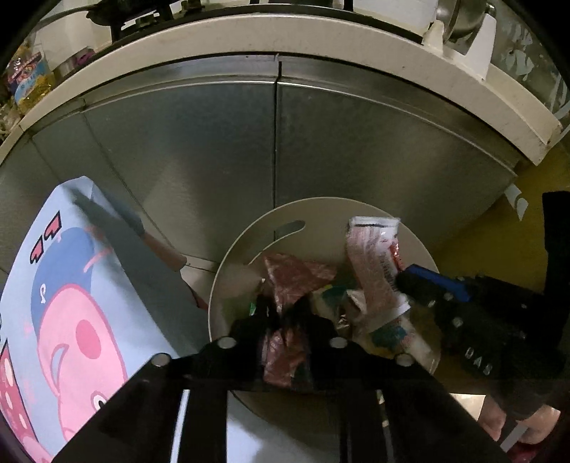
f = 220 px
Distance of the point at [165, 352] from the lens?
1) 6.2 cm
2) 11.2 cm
2)
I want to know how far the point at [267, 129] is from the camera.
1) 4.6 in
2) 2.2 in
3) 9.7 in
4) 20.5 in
3)
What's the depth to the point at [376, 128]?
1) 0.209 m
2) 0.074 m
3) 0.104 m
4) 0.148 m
1)
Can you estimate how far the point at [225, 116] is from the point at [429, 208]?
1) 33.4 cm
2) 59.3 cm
1)
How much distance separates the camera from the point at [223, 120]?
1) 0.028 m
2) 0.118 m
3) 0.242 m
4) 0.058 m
3)
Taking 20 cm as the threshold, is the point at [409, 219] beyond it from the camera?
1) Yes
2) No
1)
